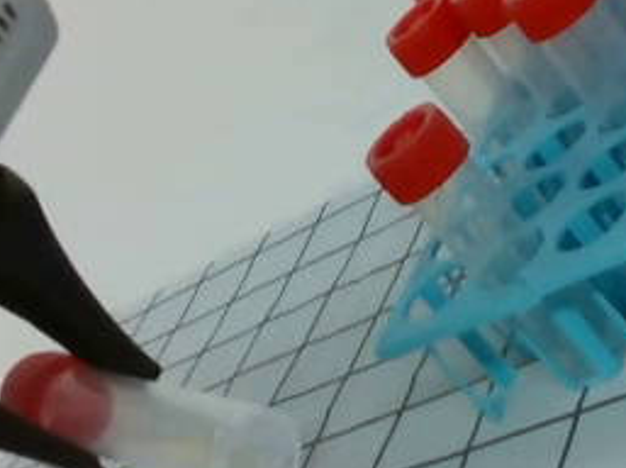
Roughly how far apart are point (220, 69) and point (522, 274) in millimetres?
369

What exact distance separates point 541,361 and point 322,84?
30.5cm

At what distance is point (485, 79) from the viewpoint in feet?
1.712

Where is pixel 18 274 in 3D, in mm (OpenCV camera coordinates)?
(-69, 10, 354)

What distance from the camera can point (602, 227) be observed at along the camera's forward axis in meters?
0.448

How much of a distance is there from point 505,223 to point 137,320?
45.9 cm

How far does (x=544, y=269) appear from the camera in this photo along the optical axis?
43.6 cm

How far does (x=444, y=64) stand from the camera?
522 millimetres

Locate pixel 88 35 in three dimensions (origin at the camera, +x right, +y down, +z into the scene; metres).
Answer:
(-0.115, -0.102, 0.798)

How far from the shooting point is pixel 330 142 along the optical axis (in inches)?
31.15

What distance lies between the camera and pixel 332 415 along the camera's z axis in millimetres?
598

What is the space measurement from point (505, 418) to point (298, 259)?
286mm

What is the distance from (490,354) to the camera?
49.4 centimetres

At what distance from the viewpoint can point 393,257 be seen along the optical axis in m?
0.678

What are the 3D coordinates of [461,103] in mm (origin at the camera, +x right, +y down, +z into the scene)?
(53, -47, 531)

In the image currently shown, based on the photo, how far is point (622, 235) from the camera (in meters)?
0.414
